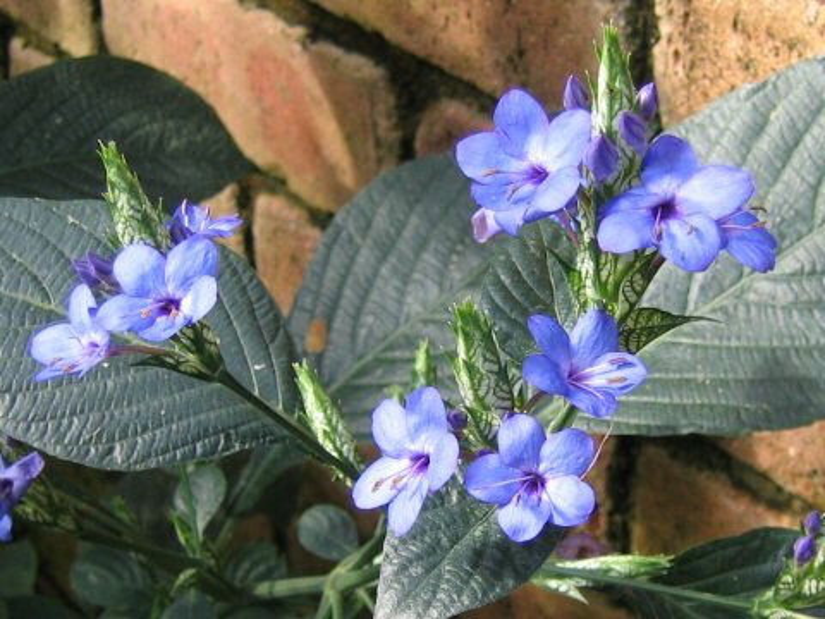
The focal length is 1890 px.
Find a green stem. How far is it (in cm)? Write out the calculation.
Location: (647, 587)
Endpoints: (542, 566), (750, 606)
Apparent size = sqrt((750 - 542)**2 + (606 - 566)**2) = 212 px
Physical size ~ 4.5 cm
Depth = focal length * physical size / apparent size = 1890 * 4.5 / 212 = 40.1 cm
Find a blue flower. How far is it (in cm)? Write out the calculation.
Location: (676, 207)
Endpoints: (598, 239), (750, 176)
Apparent size = sqrt((750 - 598)**2 + (239 - 176)**2) = 165 px
Physical size ~ 3.0 cm
Depth = focal length * physical size / apparent size = 1890 * 3.0 / 165 = 34.4 cm
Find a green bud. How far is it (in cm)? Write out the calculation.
Location: (325, 418)
Endpoints: (296, 363), (356, 470)
Apparent size = sqrt((356 - 296)**2 + (470 - 363)**2) = 123 px
Physical size ~ 2.6 cm
Depth = focal length * physical size / apparent size = 1890 * 2.6 / 123 = 40.0 cm
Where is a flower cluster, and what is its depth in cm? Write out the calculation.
Location: (134, 296)
Endpoints: (35, 377), (239, 222)
Apparent size = sqrt((239 - 35)**2 + (377 - 222)**2) = 256 px
Physical size ~ 4.9 cm
Depth = focal length * physical size / apparent size = 1890 * 4.9 / 256 = 36.2 cm
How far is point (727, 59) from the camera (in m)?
0.454
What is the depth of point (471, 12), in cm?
50.1
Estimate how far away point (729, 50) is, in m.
0.453
